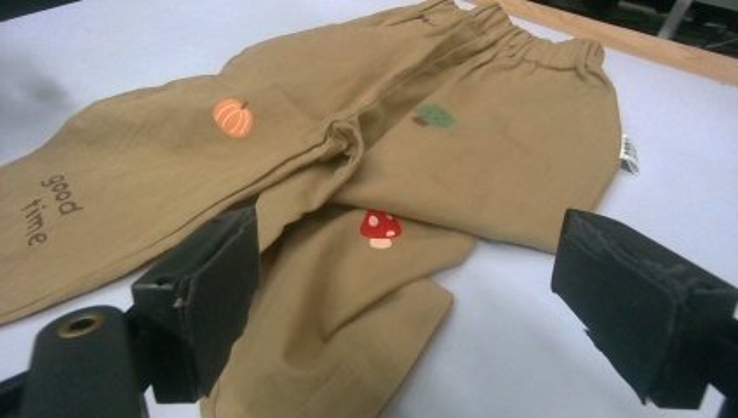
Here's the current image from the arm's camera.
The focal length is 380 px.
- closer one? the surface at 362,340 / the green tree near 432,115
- the surface at 362,340
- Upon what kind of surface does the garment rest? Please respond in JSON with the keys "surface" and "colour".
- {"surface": "flat tabletop", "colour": "white"}
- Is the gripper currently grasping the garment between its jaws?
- No, it is not.
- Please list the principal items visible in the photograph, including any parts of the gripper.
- Tan trousers, black gripper jaws, white table.
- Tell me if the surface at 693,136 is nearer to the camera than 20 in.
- yes
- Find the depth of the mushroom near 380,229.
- approx. 8.3 in
